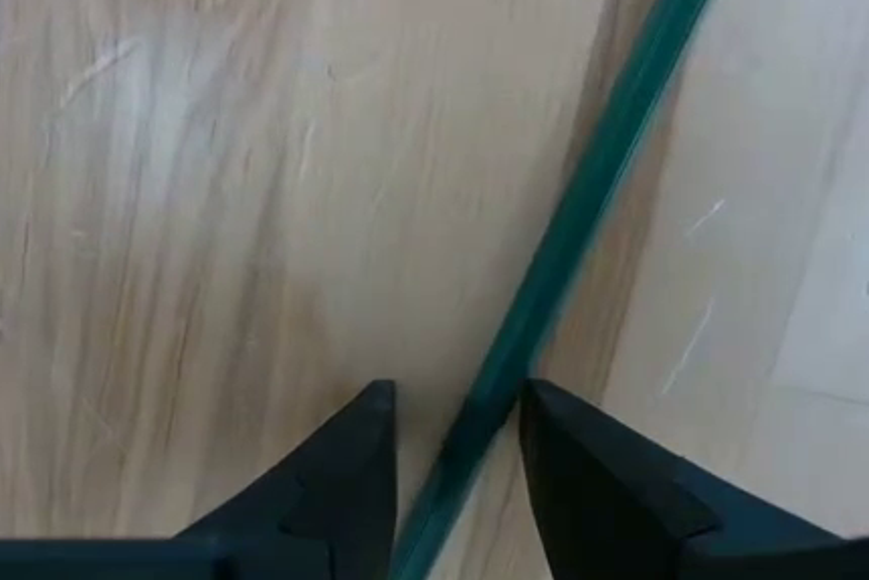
**Question:** vertical distance from gripper axis to the dark green pencil seen at (x=591, y=188) (end-effector frame)?
**Answer:** up 1.5 inches

**Question:** Is the gripper to the left of the dark green pencil seen at (x=591, y=188) in the image? Reply YES or NO.
**Answer:** YES

